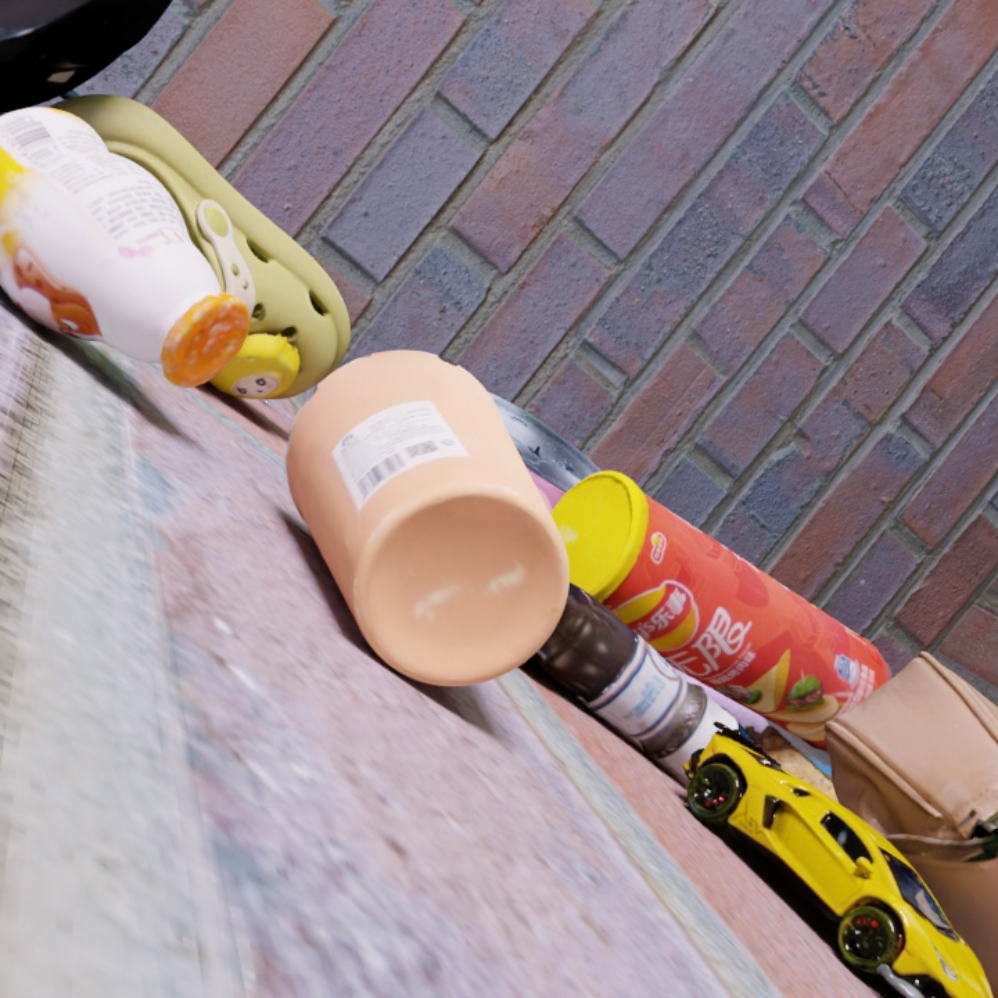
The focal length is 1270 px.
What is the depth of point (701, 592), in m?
0.63
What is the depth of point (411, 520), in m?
0.35
